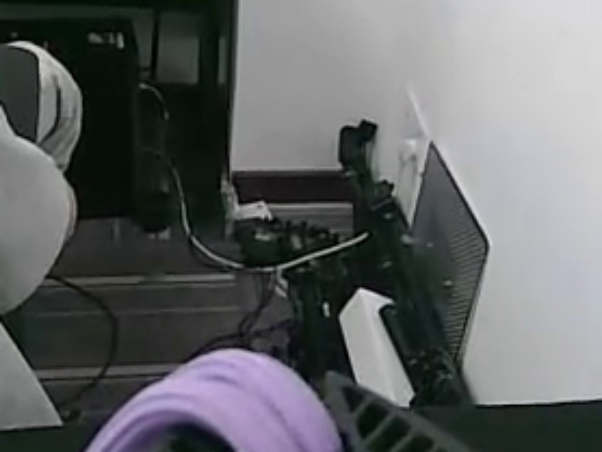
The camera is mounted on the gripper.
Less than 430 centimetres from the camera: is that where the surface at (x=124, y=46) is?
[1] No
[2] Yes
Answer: [2] Yes
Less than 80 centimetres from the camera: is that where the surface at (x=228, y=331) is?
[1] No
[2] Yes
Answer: [1] No
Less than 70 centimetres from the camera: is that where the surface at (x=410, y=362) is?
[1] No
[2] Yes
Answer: [1] No
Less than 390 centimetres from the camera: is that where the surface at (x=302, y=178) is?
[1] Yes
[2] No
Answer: [1] Yes
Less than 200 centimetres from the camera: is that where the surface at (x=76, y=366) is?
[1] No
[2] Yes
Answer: [2] Yes
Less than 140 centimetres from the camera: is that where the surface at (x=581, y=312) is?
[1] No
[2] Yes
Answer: [2] Yes
